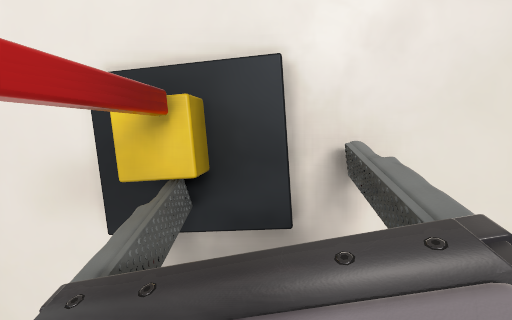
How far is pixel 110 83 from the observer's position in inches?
4.02

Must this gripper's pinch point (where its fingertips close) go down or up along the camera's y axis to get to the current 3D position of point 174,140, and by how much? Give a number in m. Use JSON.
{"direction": "up", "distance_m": 0.023}

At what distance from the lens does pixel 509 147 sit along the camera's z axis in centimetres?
18.1

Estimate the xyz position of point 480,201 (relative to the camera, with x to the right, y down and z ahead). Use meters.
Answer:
(0.155, 0.029, 0.187)

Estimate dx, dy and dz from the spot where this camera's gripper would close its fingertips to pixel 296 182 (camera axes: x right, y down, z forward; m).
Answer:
(0.024, 0.005, 0.015)

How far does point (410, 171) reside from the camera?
4.67 inches

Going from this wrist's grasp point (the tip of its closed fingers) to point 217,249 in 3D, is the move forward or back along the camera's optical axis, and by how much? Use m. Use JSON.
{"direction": "forward", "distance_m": 0.027}

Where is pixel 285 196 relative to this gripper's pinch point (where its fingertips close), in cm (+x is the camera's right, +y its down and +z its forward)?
(1.4, 1.4, 0.1)

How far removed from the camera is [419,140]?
7.37 inches

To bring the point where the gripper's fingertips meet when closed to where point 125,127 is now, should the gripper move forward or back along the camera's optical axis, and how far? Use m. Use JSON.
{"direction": "back", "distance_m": 0.023}

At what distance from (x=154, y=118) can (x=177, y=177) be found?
37mm

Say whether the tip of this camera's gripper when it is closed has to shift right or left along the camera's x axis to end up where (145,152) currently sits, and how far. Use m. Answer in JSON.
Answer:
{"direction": "left", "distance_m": 0.072}

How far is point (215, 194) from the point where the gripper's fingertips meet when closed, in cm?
3.8

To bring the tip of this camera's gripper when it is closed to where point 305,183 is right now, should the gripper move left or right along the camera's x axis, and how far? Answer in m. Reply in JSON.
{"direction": "right", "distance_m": 0.030}

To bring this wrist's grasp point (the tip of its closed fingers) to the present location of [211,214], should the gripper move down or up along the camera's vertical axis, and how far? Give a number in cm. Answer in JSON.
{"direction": "down", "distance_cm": 2.8}

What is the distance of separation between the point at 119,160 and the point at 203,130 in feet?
0.178

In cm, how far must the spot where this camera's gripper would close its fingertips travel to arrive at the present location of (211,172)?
3.8

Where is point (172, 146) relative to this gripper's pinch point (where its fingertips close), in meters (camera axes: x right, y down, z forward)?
(-0.055, -0.019, -0.025)

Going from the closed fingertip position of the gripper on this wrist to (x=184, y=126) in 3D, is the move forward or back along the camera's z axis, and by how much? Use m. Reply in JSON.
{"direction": "back", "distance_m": 0.027}

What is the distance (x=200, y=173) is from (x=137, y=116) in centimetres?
5.0
